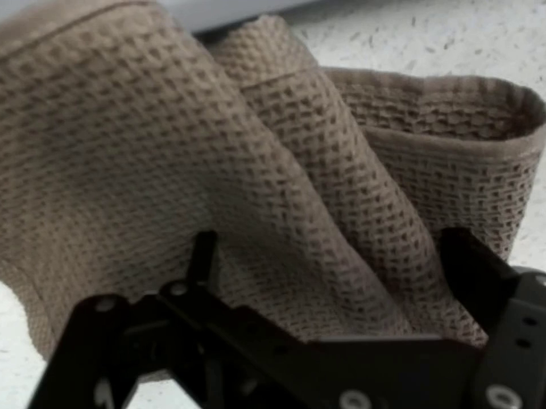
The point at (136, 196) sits 13.0 cm from the camera.
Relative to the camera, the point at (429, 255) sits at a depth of 14.3 cm.
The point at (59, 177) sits 12.5 cm from the camera.
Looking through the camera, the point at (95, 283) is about 15.1 cm away.
